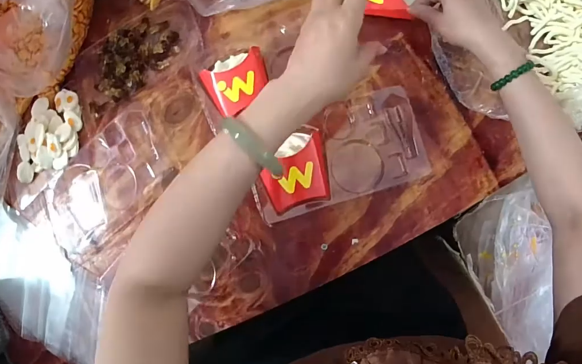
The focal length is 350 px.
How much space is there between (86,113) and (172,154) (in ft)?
0.558

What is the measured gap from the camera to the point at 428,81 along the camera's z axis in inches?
15.82

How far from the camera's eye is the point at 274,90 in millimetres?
294

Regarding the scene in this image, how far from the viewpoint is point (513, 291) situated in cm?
59.2

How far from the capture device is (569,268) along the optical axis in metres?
0.237

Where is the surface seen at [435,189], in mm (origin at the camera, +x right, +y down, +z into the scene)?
(171, 10, 393)

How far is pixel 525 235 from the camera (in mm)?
592

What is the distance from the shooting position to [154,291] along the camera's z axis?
251mm

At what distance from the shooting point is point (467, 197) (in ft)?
1.266

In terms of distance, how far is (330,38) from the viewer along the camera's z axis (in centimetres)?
27.4

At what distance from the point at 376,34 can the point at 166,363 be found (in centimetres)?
43.3

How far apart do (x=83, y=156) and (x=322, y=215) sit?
34.0cm

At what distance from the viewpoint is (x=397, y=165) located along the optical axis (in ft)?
1.259

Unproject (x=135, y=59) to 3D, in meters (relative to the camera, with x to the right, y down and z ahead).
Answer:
(-0.221, -0.164, 0.434)

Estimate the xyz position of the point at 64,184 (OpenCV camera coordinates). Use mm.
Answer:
(-339, 5, 442)
